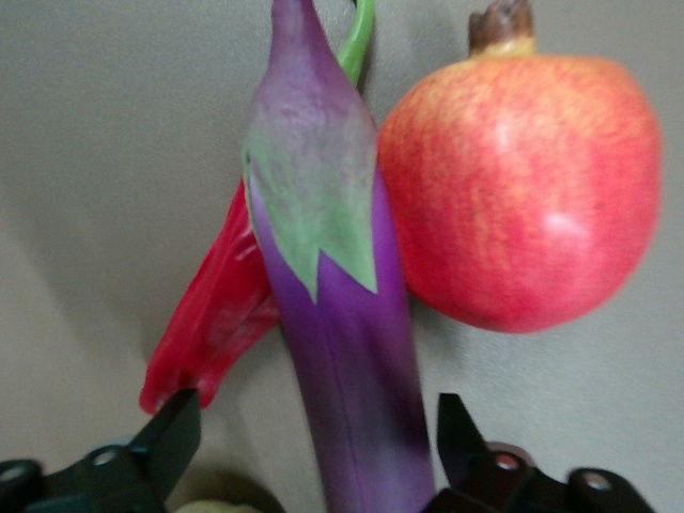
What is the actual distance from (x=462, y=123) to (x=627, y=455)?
0.161 metres

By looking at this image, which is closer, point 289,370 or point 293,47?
point 293,47

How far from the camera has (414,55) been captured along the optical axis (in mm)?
150

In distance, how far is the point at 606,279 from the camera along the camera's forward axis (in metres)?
0.092

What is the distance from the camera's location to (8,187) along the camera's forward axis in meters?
0.162

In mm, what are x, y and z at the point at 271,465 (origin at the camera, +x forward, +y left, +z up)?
(174, 31, -87)

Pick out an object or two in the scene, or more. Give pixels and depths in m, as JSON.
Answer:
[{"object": "eggplant", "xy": [342, 354], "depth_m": 0.100}]

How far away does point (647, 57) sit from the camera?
14.7cm

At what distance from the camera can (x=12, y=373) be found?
173 millimetres

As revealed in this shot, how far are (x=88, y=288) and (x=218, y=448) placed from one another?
8.5 cm

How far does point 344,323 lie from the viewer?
97 millimetres

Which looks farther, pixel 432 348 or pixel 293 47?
pixel 432 348

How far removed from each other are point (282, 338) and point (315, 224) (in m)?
0.090

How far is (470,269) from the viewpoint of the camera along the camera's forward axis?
9.8 cm

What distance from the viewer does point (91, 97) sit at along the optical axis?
0.156m

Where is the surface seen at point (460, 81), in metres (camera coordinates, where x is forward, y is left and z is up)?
(0.094, -0.026, 0.041)

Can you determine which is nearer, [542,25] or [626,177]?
[626,177]

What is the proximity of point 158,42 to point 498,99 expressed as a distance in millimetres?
129
